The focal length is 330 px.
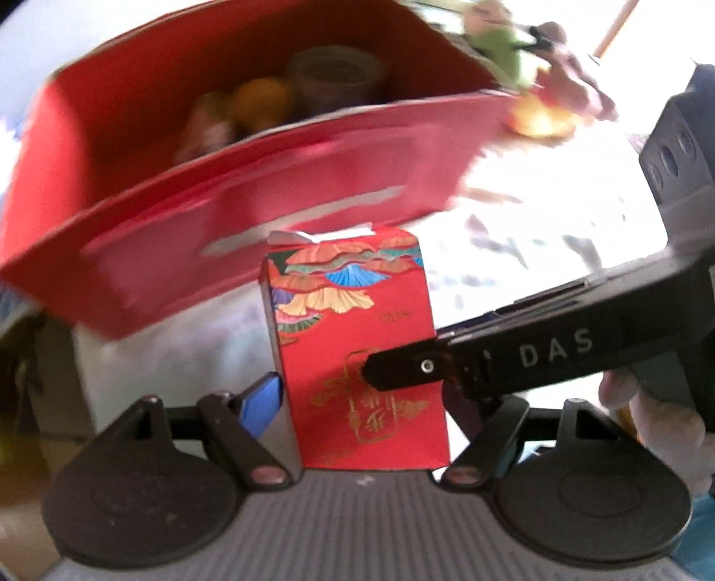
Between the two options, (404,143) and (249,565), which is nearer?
(249,565)

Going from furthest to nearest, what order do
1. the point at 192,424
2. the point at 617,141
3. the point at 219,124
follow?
the point at 617,141
the point at 219,124
the point at 192,424

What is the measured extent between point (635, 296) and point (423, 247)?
0.196 meters

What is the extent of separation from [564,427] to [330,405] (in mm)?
95

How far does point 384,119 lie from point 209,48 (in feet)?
0.656

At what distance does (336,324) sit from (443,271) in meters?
0.131

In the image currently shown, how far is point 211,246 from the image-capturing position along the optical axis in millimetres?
167

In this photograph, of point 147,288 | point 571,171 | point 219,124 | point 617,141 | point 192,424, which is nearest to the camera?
point 192,424

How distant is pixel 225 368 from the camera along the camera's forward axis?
0.657 ft

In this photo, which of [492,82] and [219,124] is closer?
[492,82]

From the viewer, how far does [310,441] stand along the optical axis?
13.4cm

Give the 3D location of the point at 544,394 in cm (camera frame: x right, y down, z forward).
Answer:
(13.9, 7.7, 22.8)

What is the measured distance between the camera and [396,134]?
0.520 feet

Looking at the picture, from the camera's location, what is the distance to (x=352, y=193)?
0.192m

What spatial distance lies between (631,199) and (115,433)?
0.539 m

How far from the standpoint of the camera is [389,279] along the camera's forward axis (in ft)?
0.495

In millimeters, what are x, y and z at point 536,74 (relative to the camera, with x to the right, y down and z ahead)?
(184, -242, 266)

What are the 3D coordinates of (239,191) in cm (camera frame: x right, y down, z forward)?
(-5.9, -4.9, 14.1)

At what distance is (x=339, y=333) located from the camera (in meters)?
0.142

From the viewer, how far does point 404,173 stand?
0.647 feet

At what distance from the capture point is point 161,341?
198 millimetres

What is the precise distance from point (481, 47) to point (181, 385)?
1.228 ft

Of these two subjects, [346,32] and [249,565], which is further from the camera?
[346,32]
